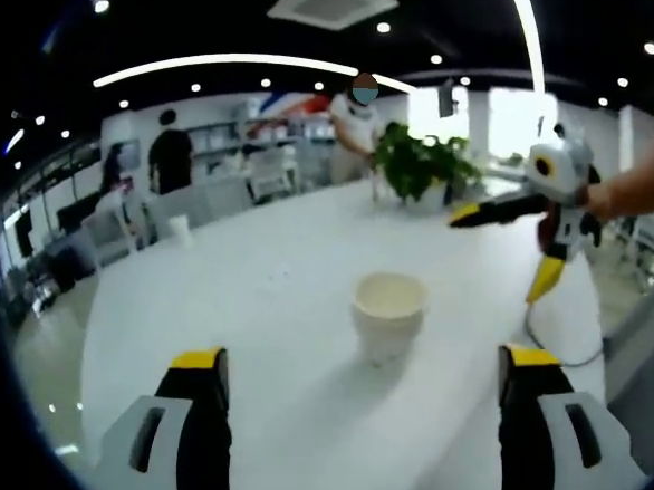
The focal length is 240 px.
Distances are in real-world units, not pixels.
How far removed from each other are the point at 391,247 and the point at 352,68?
4.575 meters

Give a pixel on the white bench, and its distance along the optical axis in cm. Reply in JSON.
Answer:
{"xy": [255, 343], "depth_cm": 31.6}

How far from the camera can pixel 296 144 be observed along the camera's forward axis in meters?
4.783

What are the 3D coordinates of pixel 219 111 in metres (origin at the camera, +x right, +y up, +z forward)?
(-2.323, 2.739, 4.009)

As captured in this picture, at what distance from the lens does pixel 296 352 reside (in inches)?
11.67

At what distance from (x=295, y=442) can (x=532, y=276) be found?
52.6 centimetres

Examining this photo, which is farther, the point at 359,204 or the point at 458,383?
the point at 359,204

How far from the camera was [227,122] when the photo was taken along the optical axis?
417.1cm

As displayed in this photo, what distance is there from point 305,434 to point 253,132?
17.509 feet

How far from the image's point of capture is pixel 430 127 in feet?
16.214

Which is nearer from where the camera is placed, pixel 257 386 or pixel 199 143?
pixel 257 386

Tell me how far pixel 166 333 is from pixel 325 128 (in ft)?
18.054

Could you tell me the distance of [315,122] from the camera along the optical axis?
495.8 cm

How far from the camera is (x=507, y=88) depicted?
3.145m

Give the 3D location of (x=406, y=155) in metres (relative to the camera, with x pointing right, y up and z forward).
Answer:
(0.248, 0.287, 0.691)

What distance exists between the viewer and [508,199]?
239 millimetres

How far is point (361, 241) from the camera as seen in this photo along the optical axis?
1.995 ft
